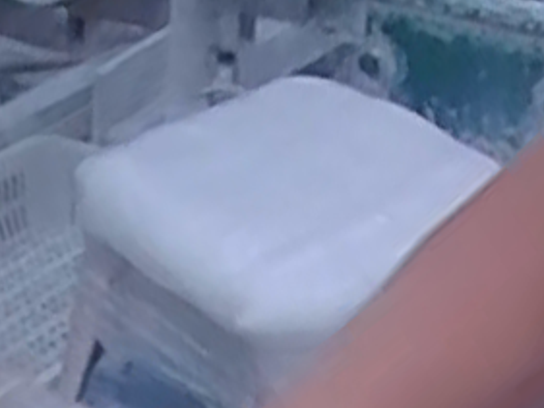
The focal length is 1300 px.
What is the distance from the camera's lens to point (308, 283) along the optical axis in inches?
43.72

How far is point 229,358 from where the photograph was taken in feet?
3.60

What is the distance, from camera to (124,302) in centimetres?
117.8

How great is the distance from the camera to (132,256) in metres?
1.09

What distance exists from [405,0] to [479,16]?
8.5 cm

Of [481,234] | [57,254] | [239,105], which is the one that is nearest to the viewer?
[481,234]

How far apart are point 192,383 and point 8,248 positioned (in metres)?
0.84

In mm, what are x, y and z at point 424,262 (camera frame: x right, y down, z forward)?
(50, 19, 424)

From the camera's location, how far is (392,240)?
1155mm

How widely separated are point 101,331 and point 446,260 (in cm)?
84.2

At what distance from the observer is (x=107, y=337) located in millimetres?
1230

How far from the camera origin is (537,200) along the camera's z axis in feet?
1.37

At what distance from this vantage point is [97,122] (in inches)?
79.49

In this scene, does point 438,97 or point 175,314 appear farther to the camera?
point 438,97

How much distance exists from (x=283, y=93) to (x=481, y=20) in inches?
10.26

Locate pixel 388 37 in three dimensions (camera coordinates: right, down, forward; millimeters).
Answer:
(131, -187, 1454)

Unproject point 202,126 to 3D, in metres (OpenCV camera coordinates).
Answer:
(-0.065, -0.073, 1.221)

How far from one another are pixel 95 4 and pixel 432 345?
6.002ft

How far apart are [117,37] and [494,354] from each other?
1.80 metres

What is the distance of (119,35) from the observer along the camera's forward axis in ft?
7.13

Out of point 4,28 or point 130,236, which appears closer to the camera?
point 130,236

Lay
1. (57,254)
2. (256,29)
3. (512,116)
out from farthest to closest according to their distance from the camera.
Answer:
(256,29), (57,254), (512,116)

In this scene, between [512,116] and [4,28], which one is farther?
[4,28]
